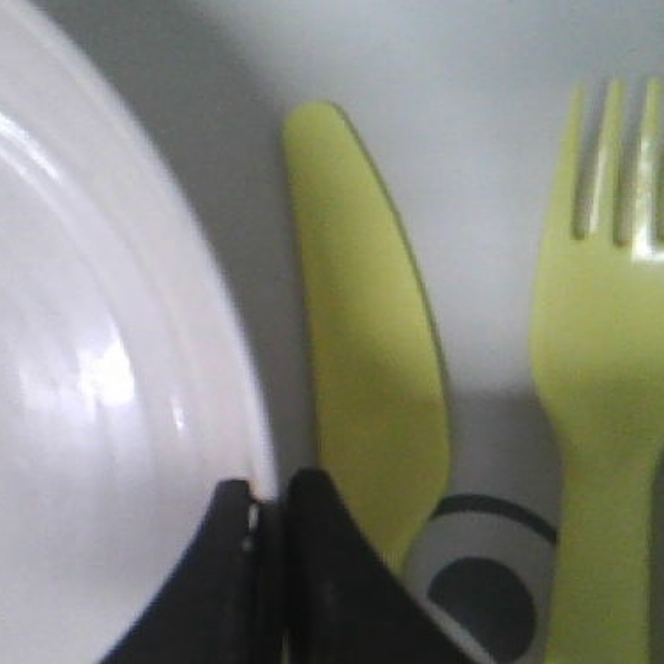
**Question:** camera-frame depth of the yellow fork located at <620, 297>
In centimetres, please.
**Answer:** approximately 13.4 cm

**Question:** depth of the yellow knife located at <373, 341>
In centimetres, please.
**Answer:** approximately 15.0 cm

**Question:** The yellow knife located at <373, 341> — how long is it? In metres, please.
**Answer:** approximately 0.080 m

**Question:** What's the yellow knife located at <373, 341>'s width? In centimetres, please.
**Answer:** approximately 2.1 cm

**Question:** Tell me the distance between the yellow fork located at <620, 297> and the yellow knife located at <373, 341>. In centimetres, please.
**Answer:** approximately 4.0 cm

